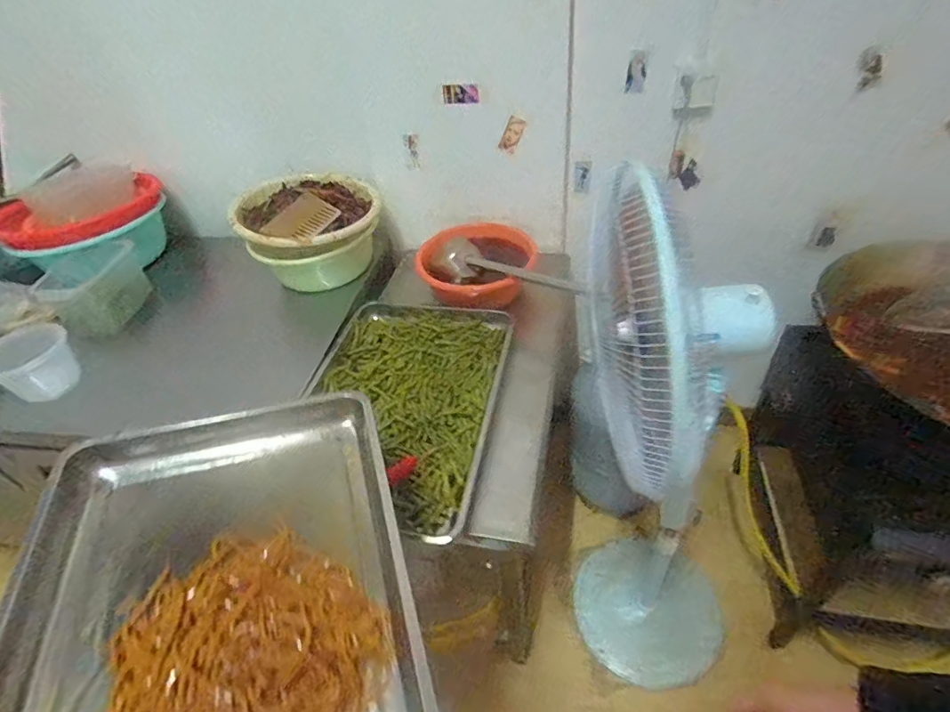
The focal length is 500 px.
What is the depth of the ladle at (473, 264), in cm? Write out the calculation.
Edge pixels: (449, 240), (584, 294)
Physical size: about 34.9 cm
Apparent size = sqrt((584 - 449)^2 + (294 - 240)^2) = 145 px
Distance = focal length * physical size / apparent size = 500 * 34.9 / 145 = 120.3 cm
